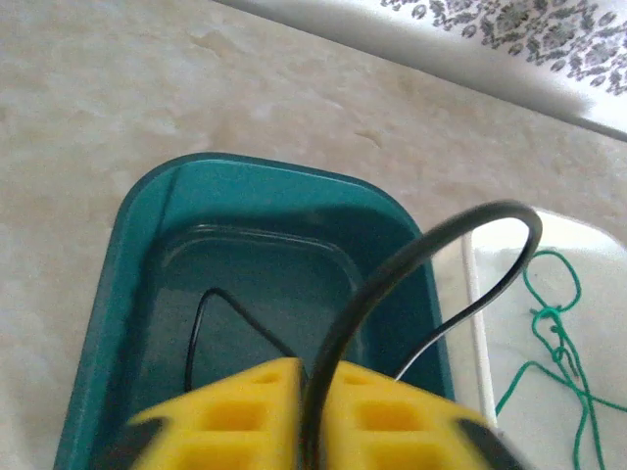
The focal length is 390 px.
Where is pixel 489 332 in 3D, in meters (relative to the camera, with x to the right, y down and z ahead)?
(0.136, 0.070, 0.286)

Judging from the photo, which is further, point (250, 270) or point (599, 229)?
point (599, 229)

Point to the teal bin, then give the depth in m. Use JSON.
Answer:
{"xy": [128, 225], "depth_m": 0.173}

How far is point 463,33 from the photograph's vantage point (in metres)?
0.398

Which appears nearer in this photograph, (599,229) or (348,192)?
(348,192)

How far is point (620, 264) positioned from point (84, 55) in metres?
0.426

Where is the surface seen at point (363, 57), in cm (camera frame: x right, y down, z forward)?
(5.8, -18.3, 38.7)

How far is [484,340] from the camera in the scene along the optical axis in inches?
8.06

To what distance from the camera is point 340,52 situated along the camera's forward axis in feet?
1.243

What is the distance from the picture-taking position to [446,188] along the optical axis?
1.124 ft

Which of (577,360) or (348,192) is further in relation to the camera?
(577,360)

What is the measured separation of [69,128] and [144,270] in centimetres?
12.0

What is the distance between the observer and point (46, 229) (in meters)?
0.221

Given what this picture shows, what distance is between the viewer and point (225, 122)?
0.296 metres

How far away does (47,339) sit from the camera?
19.8 cm

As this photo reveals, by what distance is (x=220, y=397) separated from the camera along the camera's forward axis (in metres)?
0.072

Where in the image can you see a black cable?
[431, 244]

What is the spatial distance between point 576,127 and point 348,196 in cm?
39.9

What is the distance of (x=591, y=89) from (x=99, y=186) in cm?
53.2
